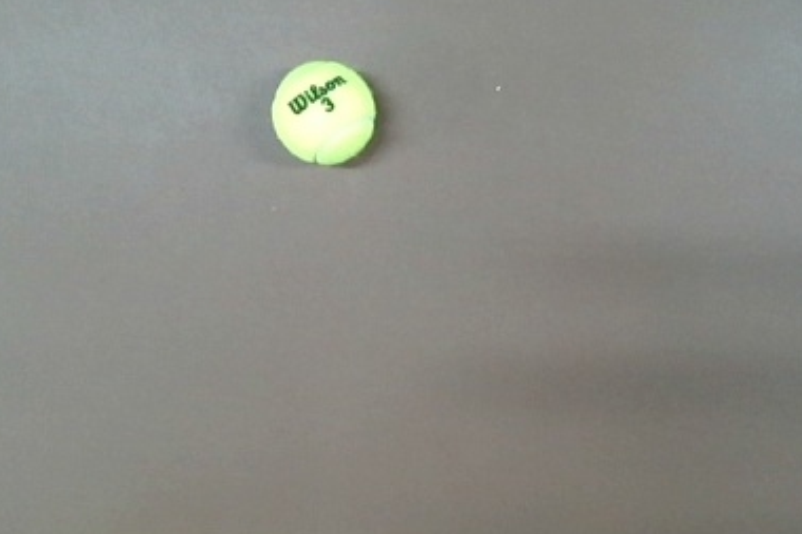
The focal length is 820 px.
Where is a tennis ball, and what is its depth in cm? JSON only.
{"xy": [323, 108], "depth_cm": 52.6}
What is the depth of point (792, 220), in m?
0.60
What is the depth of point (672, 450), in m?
0.63
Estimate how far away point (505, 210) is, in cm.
60.1
